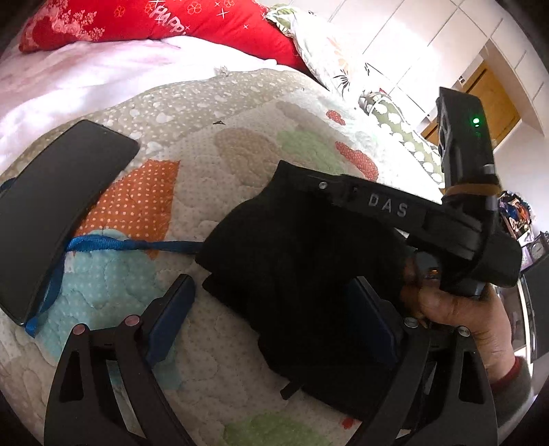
which one is more distant the spot at pixel (295,274) or the surface at (192,99)

The surface at (192,99), it's more distant.

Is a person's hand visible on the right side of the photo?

Yes, a hand is visible on the right, by the black device.

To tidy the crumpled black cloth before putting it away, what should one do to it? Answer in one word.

Fold

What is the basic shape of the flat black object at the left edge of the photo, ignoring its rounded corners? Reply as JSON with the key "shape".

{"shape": "rectangle"}

distance from the spot at pixel (295,274) to the quilted bedspread at pixel (213,172)?

Around 104 mm, point to point.

Quick one: depth of the quilted bedspread at pixel (213,172)?

About 163 mm.

